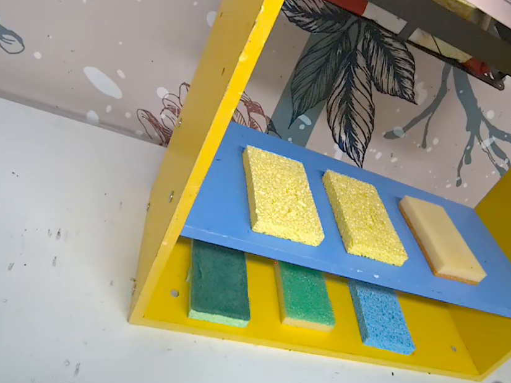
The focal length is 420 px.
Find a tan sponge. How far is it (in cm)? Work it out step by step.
Pixel: (442, 239)
Edges: (410, 196), (466, 282)
Size in pixels = √((466 - 410)² + (282 - 196)²) = 103 px
Actual size ≈ 12.3 cm
Distance = focal length × actual size / size in pixels = 420 × 12.3 / 103 = 50.2 cm
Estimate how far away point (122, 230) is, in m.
0.523
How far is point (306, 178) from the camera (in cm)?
49.3
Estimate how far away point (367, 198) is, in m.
0.528
